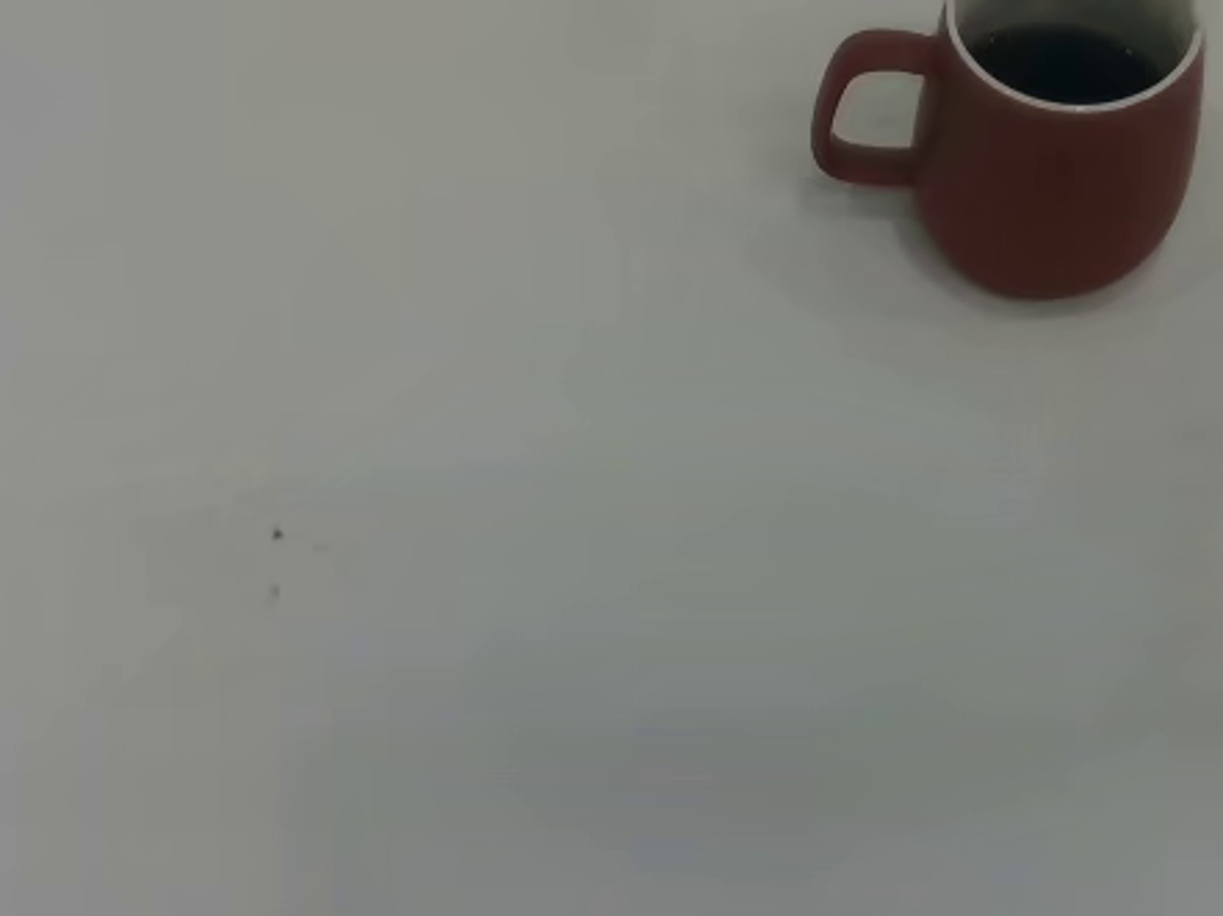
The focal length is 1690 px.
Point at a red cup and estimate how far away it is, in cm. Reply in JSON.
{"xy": [1058, 167], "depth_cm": 51.4}
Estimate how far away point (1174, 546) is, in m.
0.537
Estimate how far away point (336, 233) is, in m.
0.590
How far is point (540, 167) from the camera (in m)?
0.602
